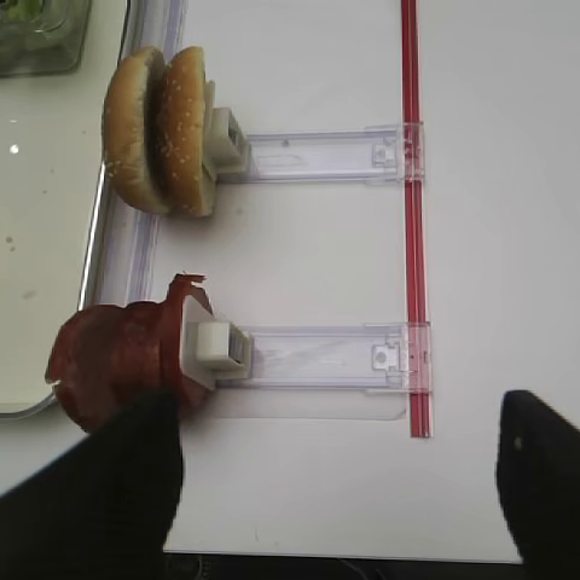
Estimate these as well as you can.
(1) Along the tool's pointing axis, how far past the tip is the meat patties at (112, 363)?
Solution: 14.5cm
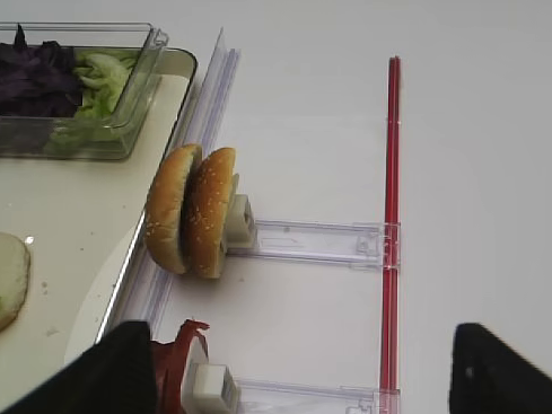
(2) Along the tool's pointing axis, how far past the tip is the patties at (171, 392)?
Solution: 13.8cm
